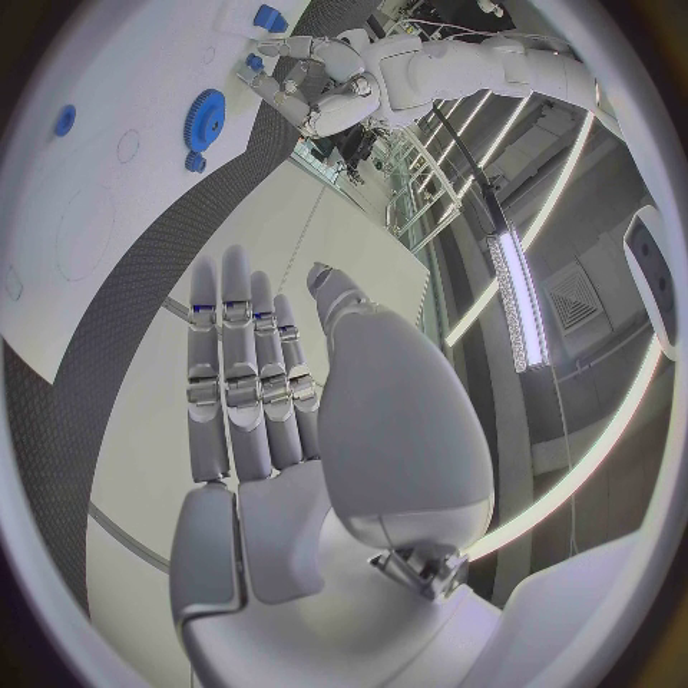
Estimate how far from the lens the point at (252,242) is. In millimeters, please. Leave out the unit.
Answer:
866
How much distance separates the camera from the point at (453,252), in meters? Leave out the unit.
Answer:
2.453
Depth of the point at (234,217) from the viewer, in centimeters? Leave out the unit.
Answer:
80.6
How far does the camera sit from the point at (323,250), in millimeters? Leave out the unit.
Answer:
1009
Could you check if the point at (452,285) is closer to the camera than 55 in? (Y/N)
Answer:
N
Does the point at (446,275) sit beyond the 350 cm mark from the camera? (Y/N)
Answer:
N
